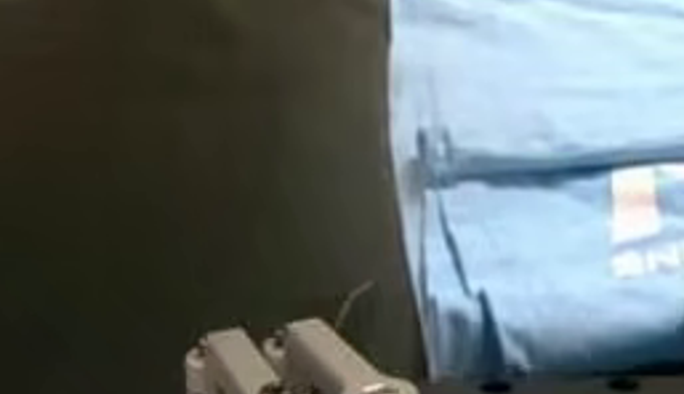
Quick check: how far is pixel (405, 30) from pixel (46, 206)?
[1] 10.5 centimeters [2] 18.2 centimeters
2

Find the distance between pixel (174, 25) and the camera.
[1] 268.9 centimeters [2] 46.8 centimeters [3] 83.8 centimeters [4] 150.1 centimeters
2

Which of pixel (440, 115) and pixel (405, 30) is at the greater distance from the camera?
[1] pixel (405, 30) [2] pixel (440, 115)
1

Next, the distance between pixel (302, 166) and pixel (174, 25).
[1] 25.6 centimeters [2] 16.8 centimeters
2

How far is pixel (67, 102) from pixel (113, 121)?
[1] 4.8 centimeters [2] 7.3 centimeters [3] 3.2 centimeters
3

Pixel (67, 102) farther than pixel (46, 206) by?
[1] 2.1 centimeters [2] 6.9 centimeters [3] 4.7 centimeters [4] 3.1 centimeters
2

